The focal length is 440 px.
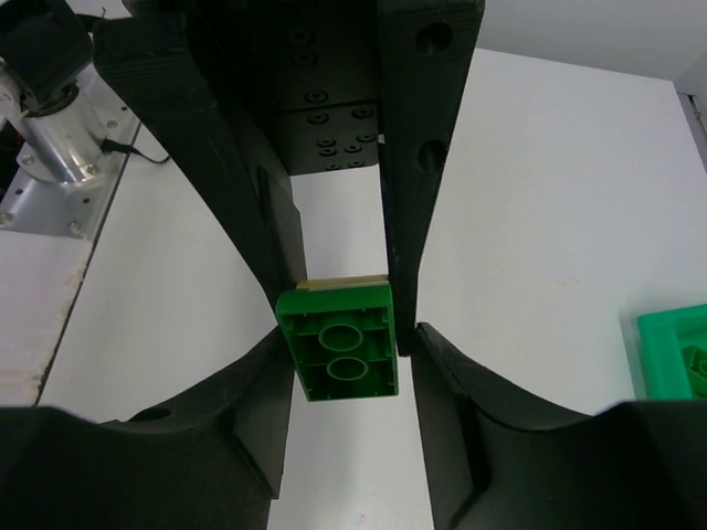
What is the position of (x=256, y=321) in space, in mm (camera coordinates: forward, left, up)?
(392, 92, -48)

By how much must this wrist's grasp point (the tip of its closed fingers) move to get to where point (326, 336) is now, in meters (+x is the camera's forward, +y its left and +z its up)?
(-0.020, 0.008, 0.003)

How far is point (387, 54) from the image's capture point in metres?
0.094

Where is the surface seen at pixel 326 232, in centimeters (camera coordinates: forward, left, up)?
(44.1, 3.3, 3.6)

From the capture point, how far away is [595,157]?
54.2 centimetres

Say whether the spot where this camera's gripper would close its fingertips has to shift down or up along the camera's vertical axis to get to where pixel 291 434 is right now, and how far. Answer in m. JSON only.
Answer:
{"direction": "down", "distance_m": 0.113}

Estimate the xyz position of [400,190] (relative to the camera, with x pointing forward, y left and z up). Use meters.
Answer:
(0.123, -0.012, 0.022)

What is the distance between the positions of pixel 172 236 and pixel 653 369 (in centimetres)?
46.6

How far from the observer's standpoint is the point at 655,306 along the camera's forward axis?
0.459 meters

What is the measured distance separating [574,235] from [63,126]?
1.701ft

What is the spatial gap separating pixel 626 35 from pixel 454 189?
1.474ft

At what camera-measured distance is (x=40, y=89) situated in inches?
12.54

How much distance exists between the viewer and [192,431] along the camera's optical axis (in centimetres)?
6.2

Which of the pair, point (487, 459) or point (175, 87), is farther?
point (175, 87)

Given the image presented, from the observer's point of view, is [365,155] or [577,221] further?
[577,221]

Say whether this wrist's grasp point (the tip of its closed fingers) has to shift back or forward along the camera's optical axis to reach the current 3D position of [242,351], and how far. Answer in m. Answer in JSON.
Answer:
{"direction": "forward", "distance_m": 0.230}

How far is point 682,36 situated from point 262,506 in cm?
87.1

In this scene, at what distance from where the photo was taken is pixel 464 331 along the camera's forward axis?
1.365 ft

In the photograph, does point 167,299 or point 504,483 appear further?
point 167,299

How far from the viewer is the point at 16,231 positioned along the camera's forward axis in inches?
15.34

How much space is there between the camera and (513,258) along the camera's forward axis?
0.460m

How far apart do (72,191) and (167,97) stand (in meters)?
0.393

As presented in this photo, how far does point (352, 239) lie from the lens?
1.451 ft

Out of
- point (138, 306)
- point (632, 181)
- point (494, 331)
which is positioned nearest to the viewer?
point (138, 306)

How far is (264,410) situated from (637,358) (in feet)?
1.478

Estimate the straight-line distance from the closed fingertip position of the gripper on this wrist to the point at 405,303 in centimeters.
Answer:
2.1

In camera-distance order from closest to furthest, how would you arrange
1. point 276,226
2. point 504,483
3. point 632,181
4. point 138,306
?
point 504,483, point 276,226, point 138,306, point 632,181
